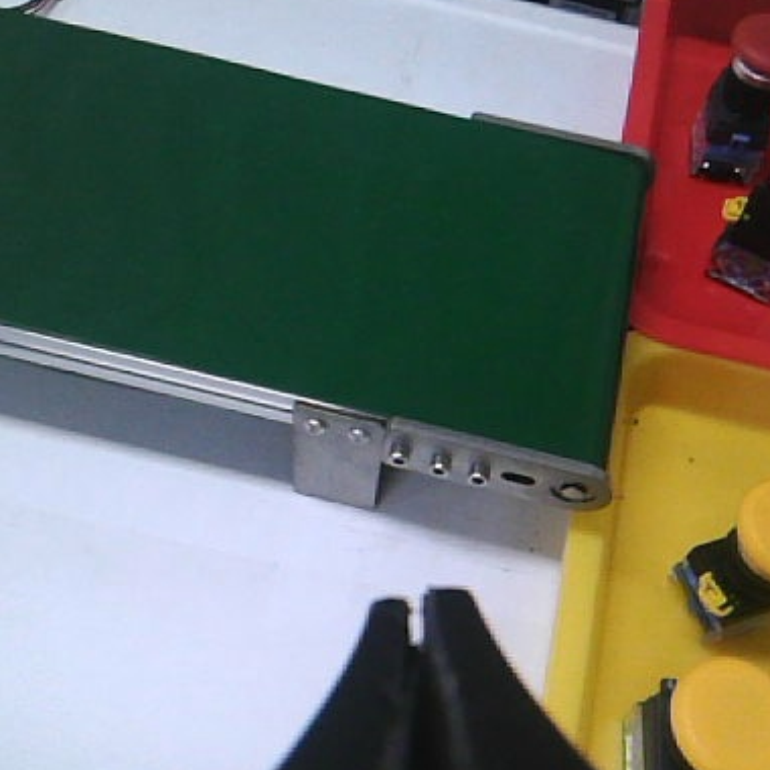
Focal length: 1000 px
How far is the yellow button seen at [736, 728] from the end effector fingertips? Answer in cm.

20.7

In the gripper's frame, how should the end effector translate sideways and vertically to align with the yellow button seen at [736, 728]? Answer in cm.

9.0 right and 12.0 down

